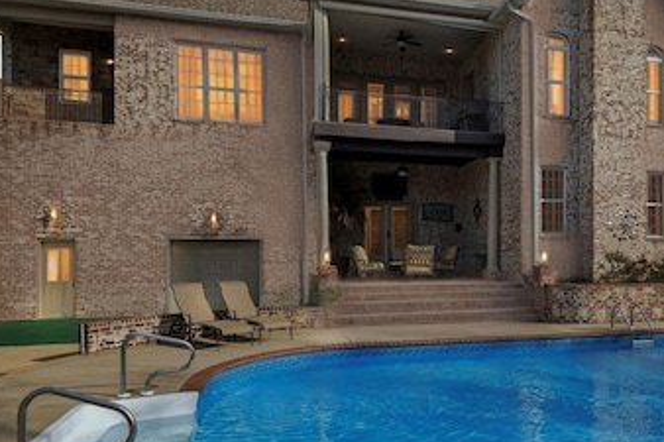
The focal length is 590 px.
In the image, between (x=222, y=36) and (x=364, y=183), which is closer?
(x=222, y=36)

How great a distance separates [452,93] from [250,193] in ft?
28.2

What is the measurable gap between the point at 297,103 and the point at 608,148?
9103mm

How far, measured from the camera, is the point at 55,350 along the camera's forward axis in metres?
11.6

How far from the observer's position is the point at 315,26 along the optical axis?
16930 millimetres

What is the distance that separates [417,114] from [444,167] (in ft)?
7.03

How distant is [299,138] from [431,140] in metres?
3.78

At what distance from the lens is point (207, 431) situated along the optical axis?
25.0 ft

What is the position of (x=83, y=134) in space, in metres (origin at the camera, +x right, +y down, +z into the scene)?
(-6.21, -2.17, 16.59)

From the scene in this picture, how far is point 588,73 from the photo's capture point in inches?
656

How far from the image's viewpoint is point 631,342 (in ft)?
40.7

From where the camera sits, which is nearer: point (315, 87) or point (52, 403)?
point (52, 403)

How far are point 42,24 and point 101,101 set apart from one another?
2582mm

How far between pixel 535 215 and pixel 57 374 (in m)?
12.5

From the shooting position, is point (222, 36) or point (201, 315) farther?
point (222, 36)

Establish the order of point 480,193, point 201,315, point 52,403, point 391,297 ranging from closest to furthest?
1. point 52,403
2. point 201,315
3. point 391,297
4. point 480,193

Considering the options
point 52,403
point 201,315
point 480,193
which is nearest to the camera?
point 52,403

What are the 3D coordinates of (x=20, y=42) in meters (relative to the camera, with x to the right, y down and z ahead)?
(-8.31, -4.83, 18.12)

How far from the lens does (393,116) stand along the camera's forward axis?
65.1 ft

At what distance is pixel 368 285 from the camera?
15949 mm

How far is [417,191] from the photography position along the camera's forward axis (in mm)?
20747

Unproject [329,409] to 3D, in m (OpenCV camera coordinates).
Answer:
(-0.01, 2.74, 8.54)

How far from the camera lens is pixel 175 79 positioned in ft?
56.2
